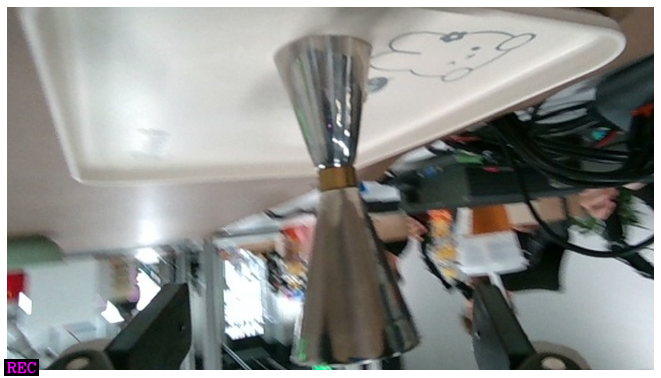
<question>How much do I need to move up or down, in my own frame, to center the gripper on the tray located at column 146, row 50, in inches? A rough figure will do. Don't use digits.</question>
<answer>four inches up</answer>
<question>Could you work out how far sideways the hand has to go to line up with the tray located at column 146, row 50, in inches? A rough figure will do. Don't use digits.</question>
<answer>three inches to the left</answer>
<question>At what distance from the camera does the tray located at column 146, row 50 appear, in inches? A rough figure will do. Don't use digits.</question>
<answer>seven inches</answer>
